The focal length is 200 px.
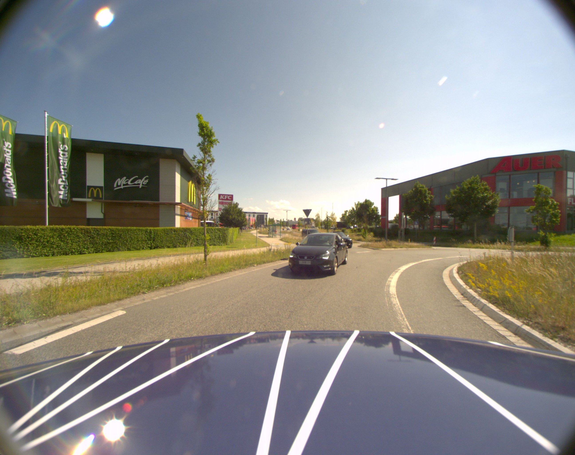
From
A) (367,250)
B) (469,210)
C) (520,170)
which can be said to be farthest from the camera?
(520,170)

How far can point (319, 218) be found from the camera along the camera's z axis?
252ft

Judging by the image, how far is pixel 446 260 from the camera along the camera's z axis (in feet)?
37.7

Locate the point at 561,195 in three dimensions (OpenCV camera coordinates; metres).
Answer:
(35.90, -4.51, 26.61)

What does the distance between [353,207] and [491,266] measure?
45.9 metres

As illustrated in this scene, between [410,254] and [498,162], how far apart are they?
2830cm

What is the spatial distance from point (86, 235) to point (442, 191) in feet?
154

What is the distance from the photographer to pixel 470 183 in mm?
27003

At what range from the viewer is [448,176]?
35.4 meters

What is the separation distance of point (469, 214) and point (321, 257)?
28.0m

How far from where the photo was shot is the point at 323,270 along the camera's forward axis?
276 inches

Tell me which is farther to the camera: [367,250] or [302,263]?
[367,250]

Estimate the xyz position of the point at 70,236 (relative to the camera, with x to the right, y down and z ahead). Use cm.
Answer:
(-1197, 39, 1110)

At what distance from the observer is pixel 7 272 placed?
7400 millimetres

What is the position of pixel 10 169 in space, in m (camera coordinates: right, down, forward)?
(-21.25, -4.59, 15.44)

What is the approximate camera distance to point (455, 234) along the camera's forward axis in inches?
1230

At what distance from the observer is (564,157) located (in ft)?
86.7

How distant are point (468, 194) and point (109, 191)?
40.7 meters

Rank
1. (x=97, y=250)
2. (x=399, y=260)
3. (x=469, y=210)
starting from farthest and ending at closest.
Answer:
(x=469, y=210), (x=97, y=250), (x=399, y=260)

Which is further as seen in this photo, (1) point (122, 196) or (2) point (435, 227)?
(2) point (435, 227)

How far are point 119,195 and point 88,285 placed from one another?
1880 centimetres

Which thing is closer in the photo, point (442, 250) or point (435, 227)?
point (442, 250)

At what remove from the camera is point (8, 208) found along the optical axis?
1809 cm
